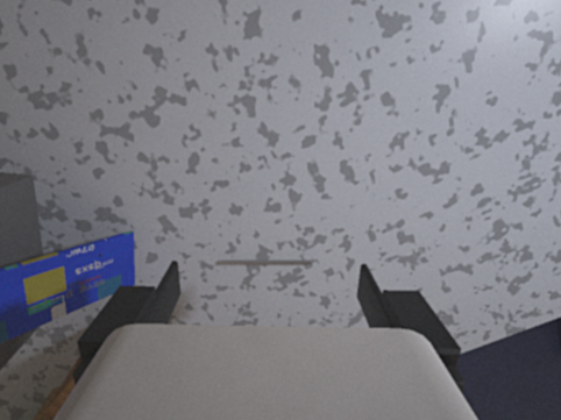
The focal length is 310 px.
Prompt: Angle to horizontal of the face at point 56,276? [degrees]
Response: 49

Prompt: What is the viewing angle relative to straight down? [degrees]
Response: 23

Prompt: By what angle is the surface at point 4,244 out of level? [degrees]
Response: 90

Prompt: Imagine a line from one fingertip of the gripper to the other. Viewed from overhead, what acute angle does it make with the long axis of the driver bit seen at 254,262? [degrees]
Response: 1

